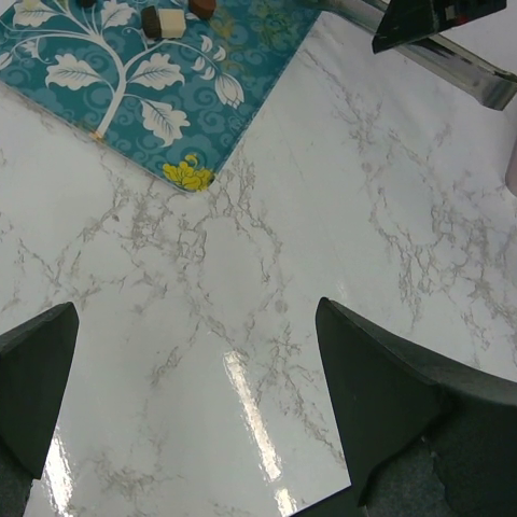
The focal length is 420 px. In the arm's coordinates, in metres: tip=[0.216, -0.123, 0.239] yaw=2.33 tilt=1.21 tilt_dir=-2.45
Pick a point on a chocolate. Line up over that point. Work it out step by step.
Chocolate: at (153, 35)
Where the gripper would land: (148, 365)
Gap right in the picture ~ -0.010 m
Gap up in the picture ~ 0.337 m
Picture right, in the arm's axes = (cos(yaw), sin(yaw)) = (cos(2.33), sin(2.33)) = (-0.688, 0.725)
Picture up, in the arm's axes = (-sin(yaw), cos(yaw)) = (-0.725, -0.688)
Move = gap right * picture right + gap up * picture up = -0.010 * (-0.688, 0.725) + 0.337 * (-0.725, -0.688) = (-0.237, -0.239) m
Goal = tip + move = (0.216, -0.123) + (-0.237, -0.239) = (-0.021, -0.362) m
Length of the move = sqrt((-0.237)**2 + (-0.239)**2) = 0.337 m
Lined up already (within 0.02 m)? 0.337 >= 0.02, so no
